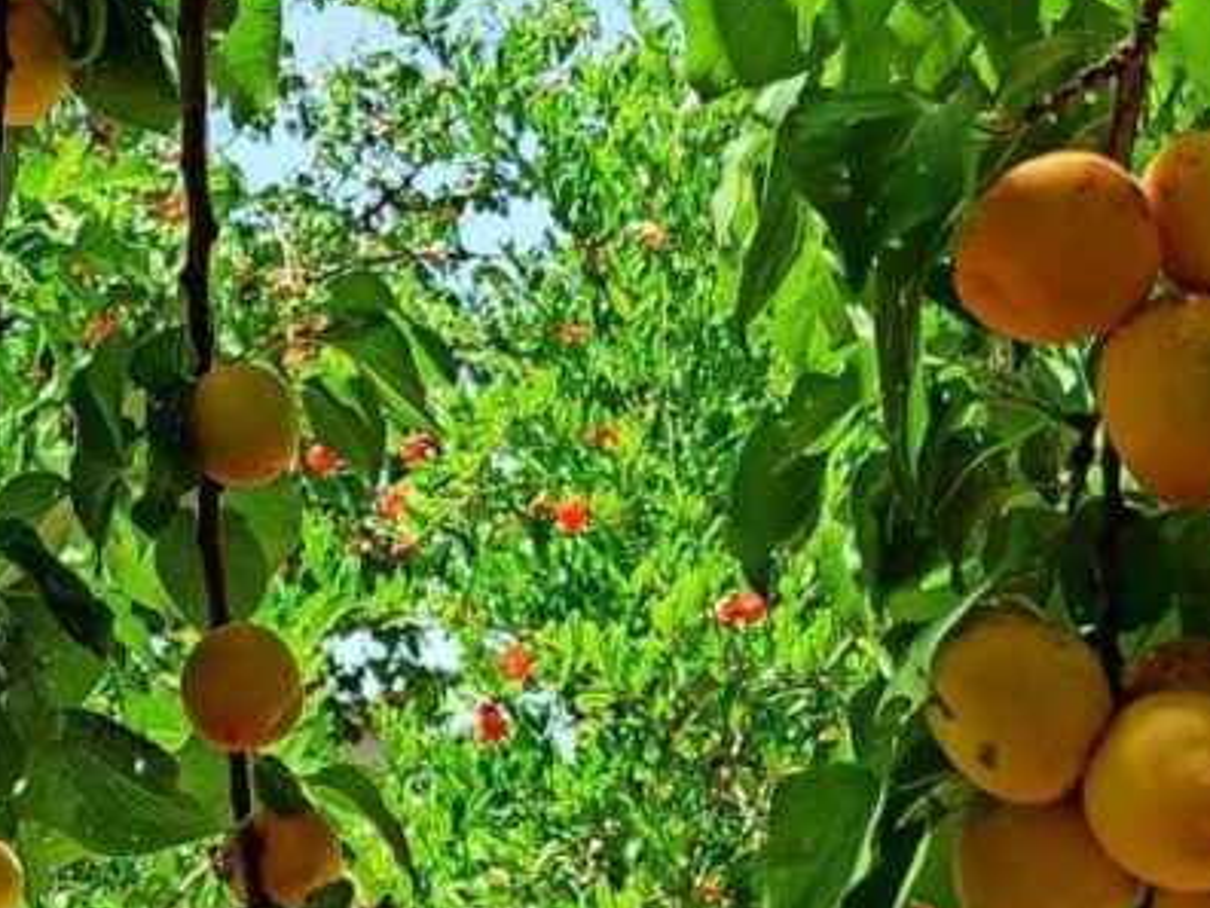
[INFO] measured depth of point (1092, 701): 83.1 cm
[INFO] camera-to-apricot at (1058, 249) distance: 85.8 cm
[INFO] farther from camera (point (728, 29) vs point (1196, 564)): point (728, 29)
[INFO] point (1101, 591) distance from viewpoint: 86.6 cm
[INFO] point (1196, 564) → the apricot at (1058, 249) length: 7.6 cm
